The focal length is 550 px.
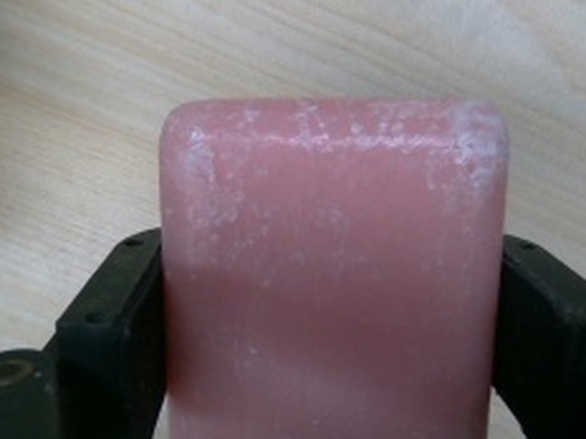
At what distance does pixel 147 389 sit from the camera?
7.8cm

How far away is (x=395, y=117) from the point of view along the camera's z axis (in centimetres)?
7.6

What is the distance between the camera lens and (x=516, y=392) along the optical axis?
8.3cm

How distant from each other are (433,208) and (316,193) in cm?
1.6

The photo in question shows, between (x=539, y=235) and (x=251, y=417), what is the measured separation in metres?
0.10

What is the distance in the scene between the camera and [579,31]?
14.3 centimetres

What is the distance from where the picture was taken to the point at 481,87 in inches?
5.75

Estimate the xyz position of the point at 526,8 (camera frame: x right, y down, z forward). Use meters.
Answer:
(0.060, -0.054, 0.144)

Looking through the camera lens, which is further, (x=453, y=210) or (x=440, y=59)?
(x=440, y=59)

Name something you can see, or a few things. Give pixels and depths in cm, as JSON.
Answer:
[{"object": "pink soap bar", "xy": [332, 311], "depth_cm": 7.9}]

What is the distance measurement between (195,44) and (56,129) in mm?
47

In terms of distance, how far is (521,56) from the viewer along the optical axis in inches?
5.70

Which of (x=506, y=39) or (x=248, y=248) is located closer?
(x=248, y=248)

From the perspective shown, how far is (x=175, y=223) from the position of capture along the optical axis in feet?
0.26

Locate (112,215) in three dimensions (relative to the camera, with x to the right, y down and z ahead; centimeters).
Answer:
(-5.2, -0.1, 15.7)

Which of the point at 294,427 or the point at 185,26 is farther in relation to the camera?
the point at 185,26

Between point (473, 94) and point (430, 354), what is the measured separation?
0.293 feet

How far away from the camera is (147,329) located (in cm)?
7.8
